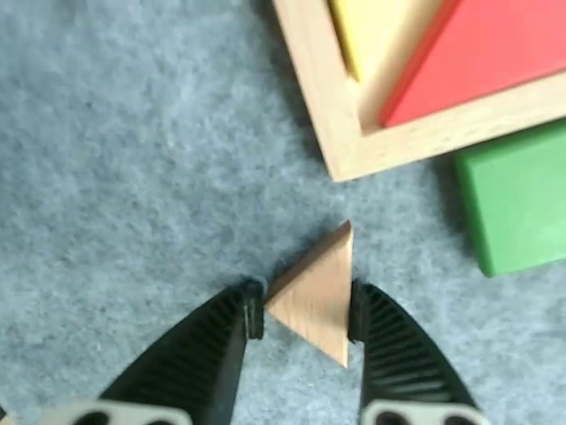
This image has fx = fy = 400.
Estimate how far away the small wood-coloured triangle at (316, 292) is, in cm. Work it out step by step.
Actual span ~ 2.3 cm
Edge pixels: (268, 290), (351, 294)
Span in the image = sqrt((351 - 268)**2 + (294 - 290)**2) = 83 px
Distance from the camera = focal length * actual span / span in the image = 400 * 2.3 / 83 = 11.1 cm
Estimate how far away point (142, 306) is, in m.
0.12
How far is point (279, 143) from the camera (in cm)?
9.3
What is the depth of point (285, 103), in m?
0.09
